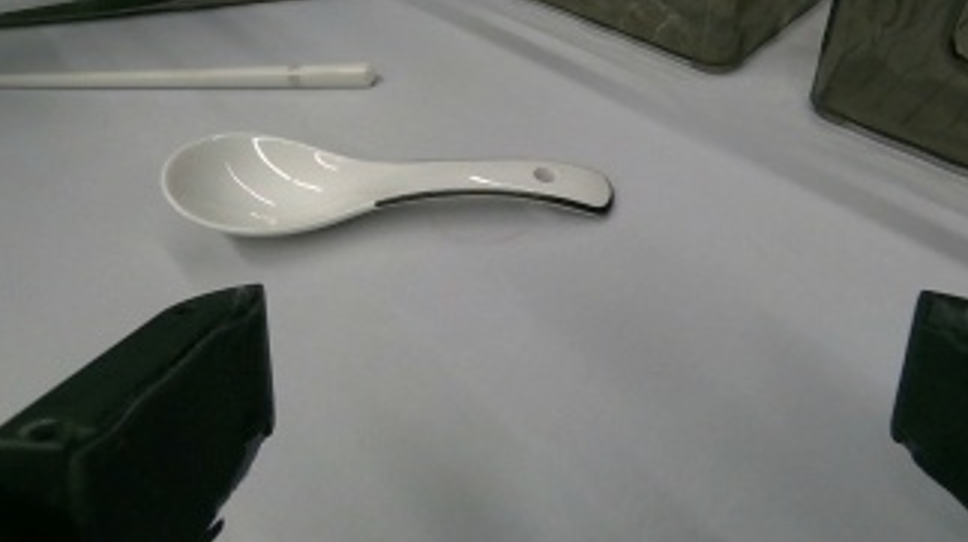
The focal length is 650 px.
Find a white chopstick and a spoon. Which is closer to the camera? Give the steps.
White chopstick: pixel (340, 73), depth: about 25.5 cm
Spoon: pixel (253, 184), depth: about 20.6 cm
Compare the depths: 20.6 < 25.5
Closer to the camera: spoon
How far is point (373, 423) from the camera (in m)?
0.156
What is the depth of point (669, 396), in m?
0.148
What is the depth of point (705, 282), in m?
0.167
